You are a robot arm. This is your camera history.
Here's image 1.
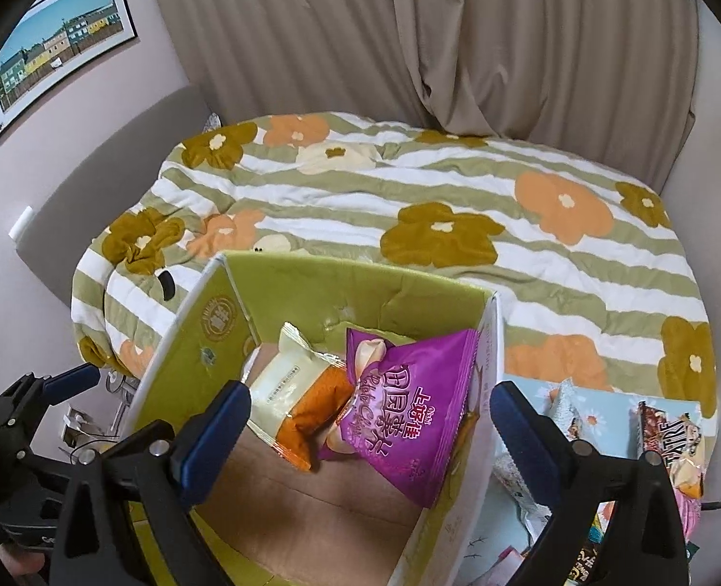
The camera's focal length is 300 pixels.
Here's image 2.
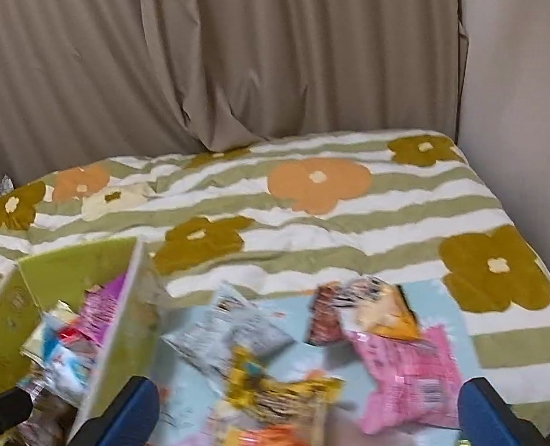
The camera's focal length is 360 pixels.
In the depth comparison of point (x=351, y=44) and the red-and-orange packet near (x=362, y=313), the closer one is the red-and-orange packet near (x=362, y=313).
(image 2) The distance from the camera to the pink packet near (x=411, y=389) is 269 mm.
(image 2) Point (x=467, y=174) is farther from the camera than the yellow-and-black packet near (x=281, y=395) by 607 mm.
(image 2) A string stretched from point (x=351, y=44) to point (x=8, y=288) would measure 1242 mm.
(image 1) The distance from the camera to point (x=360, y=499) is 217 mm.
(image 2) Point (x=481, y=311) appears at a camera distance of 564 mm.
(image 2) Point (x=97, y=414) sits 249 mm from the camera.
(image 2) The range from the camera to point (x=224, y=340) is 349 mm.
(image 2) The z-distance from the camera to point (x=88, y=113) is 1298 mm.
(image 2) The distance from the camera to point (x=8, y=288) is 415 mm.
